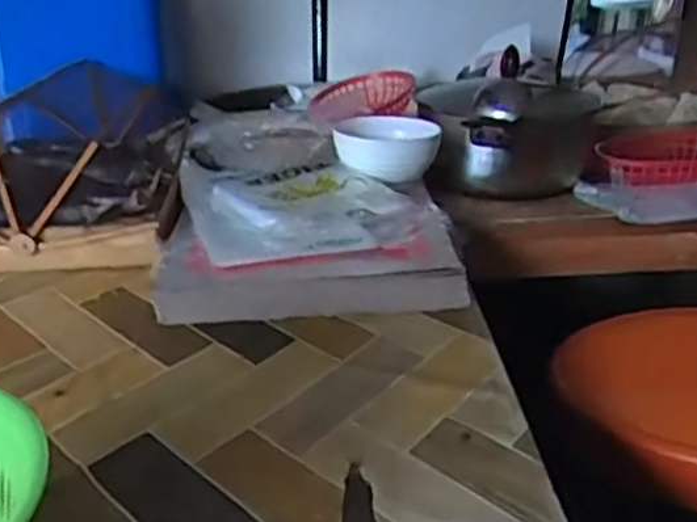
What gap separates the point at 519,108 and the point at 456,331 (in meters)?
0.35

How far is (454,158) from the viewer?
99.5 centimetres

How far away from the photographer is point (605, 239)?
0.96m

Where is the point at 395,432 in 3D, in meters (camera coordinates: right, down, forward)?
(0.033, 0.118, 0.575)

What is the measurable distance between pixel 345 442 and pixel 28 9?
0.81m

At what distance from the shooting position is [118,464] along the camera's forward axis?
1.759ft

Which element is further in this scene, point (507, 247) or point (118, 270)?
point (507, 247)

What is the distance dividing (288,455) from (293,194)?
405 mm

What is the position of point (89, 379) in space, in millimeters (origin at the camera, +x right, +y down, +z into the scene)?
(-197, 91, 640)

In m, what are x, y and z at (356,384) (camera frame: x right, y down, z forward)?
(0.006, 0.093, 0.626)

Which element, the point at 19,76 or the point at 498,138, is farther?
the point at 19,76

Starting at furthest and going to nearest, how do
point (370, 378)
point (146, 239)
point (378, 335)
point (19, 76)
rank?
1. point (19, 76)
2. point (146, 239)
3. point (378, 335)
4. point (370, 378)

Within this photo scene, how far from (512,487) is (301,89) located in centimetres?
100.4

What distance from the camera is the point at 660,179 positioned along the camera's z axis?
3.392 ft

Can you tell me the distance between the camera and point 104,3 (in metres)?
1.07

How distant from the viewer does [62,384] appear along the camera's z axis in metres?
0.64

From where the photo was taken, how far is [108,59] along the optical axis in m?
1.13

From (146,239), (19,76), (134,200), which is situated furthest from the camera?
(19,76)

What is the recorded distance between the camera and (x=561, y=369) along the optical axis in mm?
813

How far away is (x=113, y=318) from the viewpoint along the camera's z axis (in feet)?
2.47

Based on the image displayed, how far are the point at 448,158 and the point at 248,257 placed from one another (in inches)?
12.93

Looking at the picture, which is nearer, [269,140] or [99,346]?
[99,346]

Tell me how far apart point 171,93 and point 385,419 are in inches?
29.95
